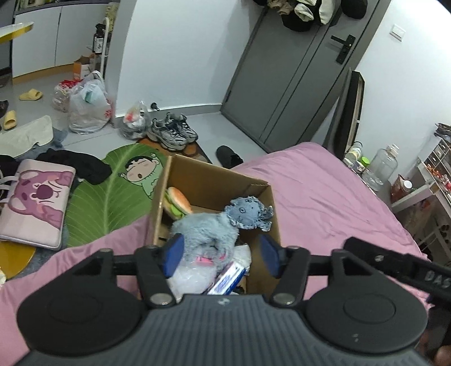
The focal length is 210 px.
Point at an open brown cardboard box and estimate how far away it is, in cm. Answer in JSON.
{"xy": [274, 222], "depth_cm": 27.6}
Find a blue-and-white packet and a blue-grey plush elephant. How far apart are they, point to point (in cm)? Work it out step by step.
Blue-and-white packet: pixel (229, 280), depth ≈ 22.2 cm
Blue-grey plush elephant: pixel (248, 212), depth ≈ 29.0 cm
Offset across the image ≈ 7.5 cm
Depth offset = 29.0 - 22.2 = 6.8 cm
Distance = √(offset across the image² + depth offset²) = √(7.5² + 6.8²) = 10.1 cm
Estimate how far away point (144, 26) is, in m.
0.773
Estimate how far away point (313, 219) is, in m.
0.440
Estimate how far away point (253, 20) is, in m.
1.149
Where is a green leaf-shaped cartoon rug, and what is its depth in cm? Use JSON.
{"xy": [112, 191], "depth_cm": 83.2}
